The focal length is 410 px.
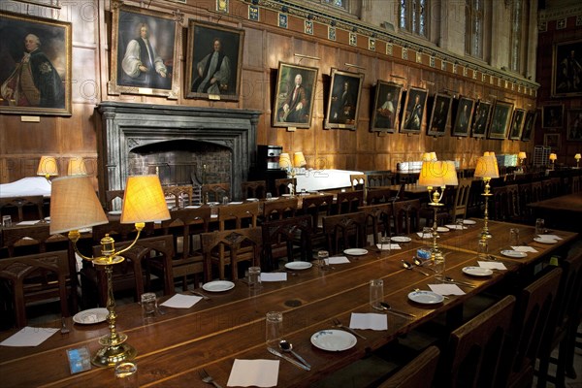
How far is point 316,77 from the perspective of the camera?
9.24m

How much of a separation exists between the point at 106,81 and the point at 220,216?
409 centimetres

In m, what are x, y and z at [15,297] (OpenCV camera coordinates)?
(-1.41, 0.53, 2.09)

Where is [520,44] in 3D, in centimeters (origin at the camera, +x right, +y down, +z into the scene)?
(1035, -676, 1842)

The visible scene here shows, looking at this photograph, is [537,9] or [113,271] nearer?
[113,271]

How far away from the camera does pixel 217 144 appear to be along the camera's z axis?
7.80 m

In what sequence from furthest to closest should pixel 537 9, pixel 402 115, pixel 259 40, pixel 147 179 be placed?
pixel 537 9, pixel 402 115, pixel 259 40, pixel 147 179

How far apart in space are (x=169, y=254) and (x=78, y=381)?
48.5 inches

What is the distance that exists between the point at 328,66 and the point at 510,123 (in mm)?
11849

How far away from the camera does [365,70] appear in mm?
10648

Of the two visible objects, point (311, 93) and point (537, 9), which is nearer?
point (311, 93)

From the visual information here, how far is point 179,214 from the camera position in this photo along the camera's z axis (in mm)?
3594

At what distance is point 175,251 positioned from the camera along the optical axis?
405 centimetres

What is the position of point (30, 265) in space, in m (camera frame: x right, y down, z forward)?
(-1.38, 0.38, 2.17)

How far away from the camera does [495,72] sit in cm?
1619

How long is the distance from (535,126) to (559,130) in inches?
41.0

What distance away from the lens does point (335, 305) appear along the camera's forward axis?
7.09ft

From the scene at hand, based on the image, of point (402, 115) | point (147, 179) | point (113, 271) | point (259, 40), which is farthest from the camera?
point (402, 115)

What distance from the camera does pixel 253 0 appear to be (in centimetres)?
811

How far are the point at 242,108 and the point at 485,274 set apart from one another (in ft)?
21.1

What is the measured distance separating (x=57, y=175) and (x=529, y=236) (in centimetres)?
603

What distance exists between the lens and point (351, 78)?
10016mm

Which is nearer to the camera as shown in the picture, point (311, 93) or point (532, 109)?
point (311, 93)
